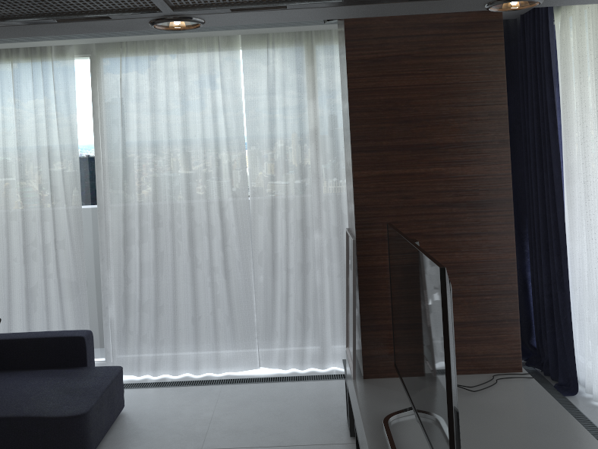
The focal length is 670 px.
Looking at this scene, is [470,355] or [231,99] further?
[231,99]

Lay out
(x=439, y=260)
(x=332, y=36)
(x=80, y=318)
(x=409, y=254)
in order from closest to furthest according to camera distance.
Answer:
(x=409, y=254) → (x=439, y=260) → (x=332, y=36) → (x=80, y=318)

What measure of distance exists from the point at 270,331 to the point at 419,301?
2.78 meters

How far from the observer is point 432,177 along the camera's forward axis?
3.38 m

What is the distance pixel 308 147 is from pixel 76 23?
448 centimetres

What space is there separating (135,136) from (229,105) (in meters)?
0.76

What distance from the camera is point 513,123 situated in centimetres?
503

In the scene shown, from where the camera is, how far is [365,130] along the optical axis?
3352 mm

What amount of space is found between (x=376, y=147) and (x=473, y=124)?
0.50 metres

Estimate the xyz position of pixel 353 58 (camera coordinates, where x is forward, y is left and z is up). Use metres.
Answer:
(3.31, -0.27, 0.83)

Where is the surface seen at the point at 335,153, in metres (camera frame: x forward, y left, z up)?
(4.99, -0.28, 0.53)

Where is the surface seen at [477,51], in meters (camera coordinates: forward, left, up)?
(3.31, -0.90, 0.86)

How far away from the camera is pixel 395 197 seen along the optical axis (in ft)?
11.1

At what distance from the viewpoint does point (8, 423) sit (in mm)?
3770

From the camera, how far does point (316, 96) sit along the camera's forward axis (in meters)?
4.99

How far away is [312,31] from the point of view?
4.93 meters

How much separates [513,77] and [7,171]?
12.9ft

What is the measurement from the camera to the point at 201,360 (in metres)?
5.20

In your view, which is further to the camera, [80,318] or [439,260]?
[80,318]

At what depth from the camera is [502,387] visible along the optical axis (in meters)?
3.29

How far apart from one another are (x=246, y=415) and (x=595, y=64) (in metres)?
3.00

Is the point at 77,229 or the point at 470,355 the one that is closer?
the point at 470,355

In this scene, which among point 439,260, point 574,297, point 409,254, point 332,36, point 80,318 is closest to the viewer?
point 409,254
